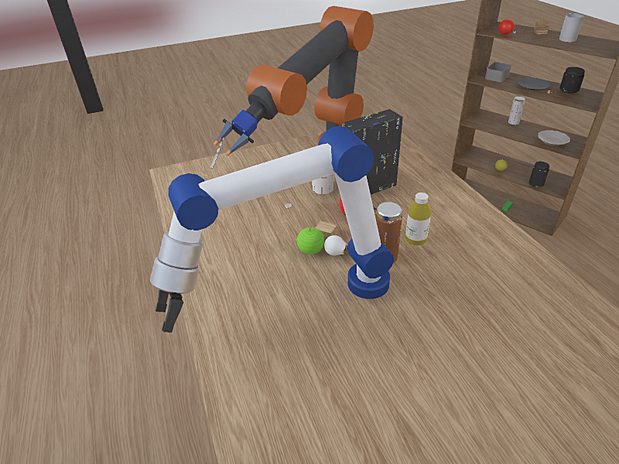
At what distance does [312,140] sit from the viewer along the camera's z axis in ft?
5.46

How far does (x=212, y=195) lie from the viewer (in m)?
0.83

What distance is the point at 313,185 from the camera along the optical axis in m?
1.39

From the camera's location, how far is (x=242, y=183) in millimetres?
832

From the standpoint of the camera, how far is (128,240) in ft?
8.29

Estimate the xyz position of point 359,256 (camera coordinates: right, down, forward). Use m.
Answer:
(0.108, 0.052, 1.019)

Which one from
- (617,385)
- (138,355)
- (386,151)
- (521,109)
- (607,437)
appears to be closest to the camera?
(607,437)

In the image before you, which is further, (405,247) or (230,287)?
(405,247)

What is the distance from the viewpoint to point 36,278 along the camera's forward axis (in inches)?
91.43

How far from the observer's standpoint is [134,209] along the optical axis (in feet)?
8.99

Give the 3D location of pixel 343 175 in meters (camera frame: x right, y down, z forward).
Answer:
(0.059, -0.099, 0.832)

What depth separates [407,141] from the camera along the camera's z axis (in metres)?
1.64

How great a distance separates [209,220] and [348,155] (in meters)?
0.27

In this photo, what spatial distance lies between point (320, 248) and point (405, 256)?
21.1cm

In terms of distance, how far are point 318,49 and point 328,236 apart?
516 mm

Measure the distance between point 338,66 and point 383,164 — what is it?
1.111 ft

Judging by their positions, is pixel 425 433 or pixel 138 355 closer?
pixel 425 433
